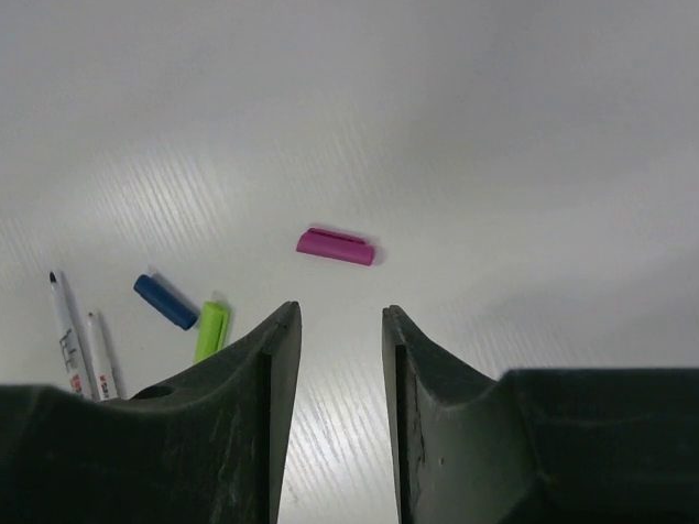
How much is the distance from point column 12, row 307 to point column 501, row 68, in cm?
Best guess: 34cm.
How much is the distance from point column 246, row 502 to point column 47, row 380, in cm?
Best guess: 28cm.
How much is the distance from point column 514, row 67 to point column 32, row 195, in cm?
Best guess: 30cm.
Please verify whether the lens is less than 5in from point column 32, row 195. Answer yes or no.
no
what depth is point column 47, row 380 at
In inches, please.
The depth is 12in.
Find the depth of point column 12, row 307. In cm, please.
Approximately 29cm.
